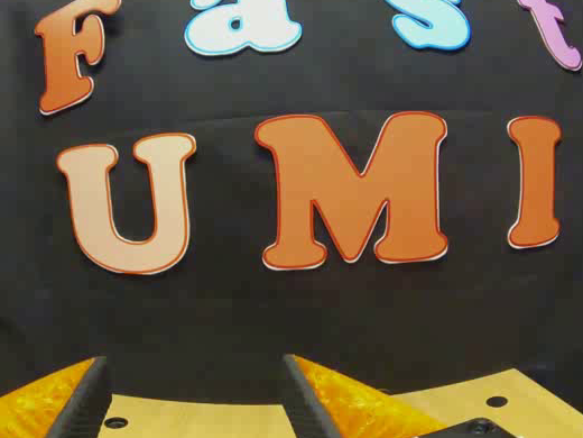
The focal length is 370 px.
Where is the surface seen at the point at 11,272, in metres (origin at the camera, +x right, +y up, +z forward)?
(-0.674, -0.158, 0.675)

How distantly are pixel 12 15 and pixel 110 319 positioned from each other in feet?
3.375

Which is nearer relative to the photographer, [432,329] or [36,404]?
[36,404]

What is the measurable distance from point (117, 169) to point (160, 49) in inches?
12.58

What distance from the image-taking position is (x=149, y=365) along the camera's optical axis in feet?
2.378

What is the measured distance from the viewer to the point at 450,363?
28.74 inches

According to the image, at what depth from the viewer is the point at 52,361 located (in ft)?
2.290

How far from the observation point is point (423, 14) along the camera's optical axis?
25.80 inches

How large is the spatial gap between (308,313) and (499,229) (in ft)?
1.477

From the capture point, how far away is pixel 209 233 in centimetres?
69.5

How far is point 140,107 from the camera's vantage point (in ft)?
2.220

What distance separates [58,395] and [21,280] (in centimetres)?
82.4

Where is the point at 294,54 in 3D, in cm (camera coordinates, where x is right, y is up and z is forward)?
(2.5, 37.9, 67.1)

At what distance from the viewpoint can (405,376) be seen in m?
0.738

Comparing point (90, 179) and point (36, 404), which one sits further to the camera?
point (90, 179)

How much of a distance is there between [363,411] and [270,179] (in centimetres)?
60.7

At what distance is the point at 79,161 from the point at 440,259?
0.808 meters

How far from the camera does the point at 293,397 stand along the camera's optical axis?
0.131 m

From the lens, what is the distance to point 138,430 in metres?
0.577

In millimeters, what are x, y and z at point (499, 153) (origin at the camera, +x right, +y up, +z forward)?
(461, 150, 671)
